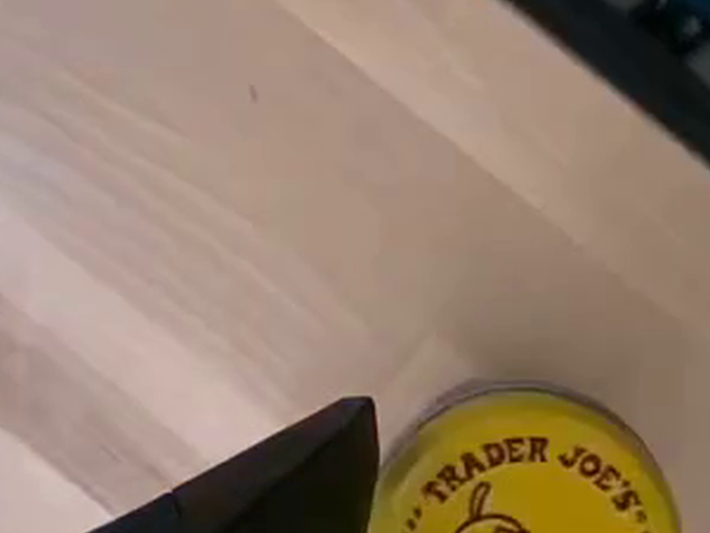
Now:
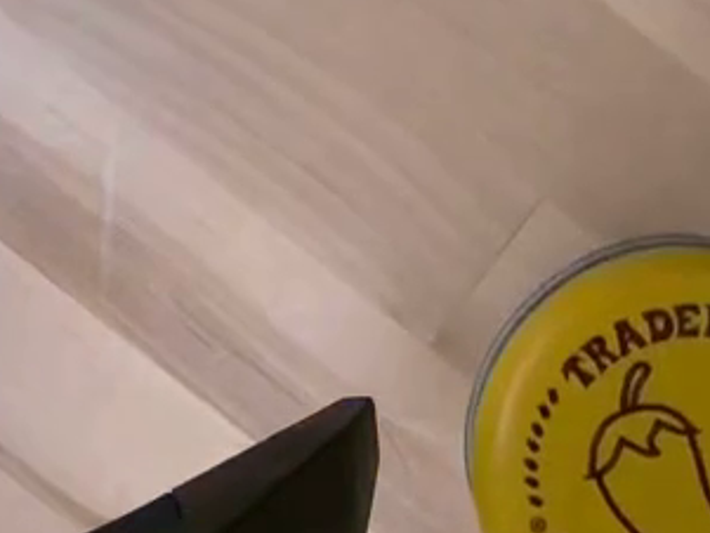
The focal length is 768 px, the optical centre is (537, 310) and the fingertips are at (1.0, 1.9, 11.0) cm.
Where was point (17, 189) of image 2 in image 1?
out of view
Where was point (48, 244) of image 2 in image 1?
out of view
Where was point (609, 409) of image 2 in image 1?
[461, 519]
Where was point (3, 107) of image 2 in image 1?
out of view
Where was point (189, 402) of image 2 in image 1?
[96, 513]
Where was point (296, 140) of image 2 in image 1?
[210, 275]
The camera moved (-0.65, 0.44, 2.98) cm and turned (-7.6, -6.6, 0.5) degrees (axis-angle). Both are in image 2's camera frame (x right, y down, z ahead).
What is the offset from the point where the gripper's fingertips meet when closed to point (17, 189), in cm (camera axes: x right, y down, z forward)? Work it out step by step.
In image 1: out of view, so can't triangulate
Estimated depth ≈ 19.1 cm
Right of the camera ≈ -13.1 cm
Down from the camera ≈ -3.0 cm
Offset = (right, down, depth) − fingertips = (-13.1, -3.0, 19.1) − (1.0, 1.9, 11.0) = (-14.1, -4.9, 8.1) cm
Is that point where the fingertips would close? no
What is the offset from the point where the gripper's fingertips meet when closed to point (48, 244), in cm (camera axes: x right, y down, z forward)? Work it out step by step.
In image 1: out of view, so can't triangulate
Estimated depth ≈ 19.2 cm
Right of the camera ≈ -12.4 cm
Down from the camera ≈ -1.7 cm
Offset = (right, down, depth) − fingertips = (-12.4, -1.7, 19.2) − (1.0, 1.9, 11.0) = (-13.4, -3.6, 8.2) cm
Is that point where the fingertips would close? no
